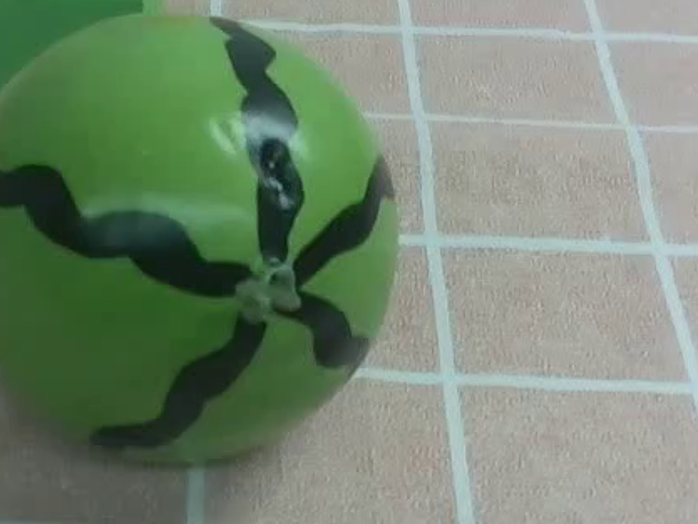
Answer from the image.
Could you estimate how far the toy watermelon at (171, 238) is from the camera (cm)? Answer: 22.7 centimetres
Please tell me whether the point at (76, 457) or the point at (399, 97) is farther from the camera. Answer: The point at (399, 97)
I need the actual distance from the toy watermelon at (171, 238) to the point at (76, 457), not the on-screen one. Answer in cm. Answer: 6.7 centimetres
The point at (9, 277) nearer to the lens than the point at (491, 387)? Answer: Yes
I'm wondering how far the point at (474, 313) is from the point at (491, 387). Answer in cm. Answer: 2.0 centimetres
